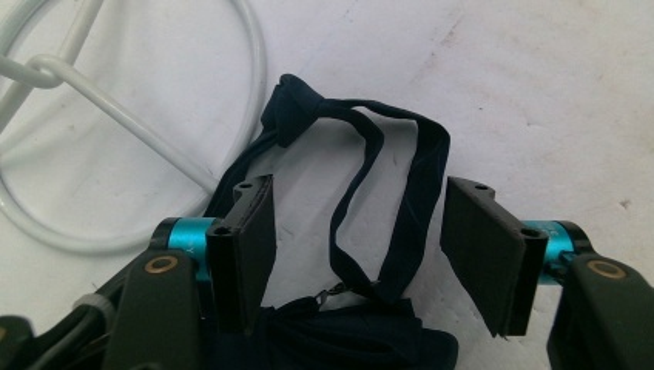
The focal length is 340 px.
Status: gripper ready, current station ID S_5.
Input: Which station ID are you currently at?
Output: S_5
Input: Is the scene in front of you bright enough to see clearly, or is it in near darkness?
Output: Bright enough to see clearly.
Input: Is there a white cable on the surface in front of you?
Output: Yes, a white cable lies looped on the surface.
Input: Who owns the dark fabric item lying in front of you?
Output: Can't tell from the photo.
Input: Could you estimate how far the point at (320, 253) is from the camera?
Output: 12.3 centimetres
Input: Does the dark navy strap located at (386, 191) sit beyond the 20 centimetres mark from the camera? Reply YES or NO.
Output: NO
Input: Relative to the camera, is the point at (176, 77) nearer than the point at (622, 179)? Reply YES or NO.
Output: NO
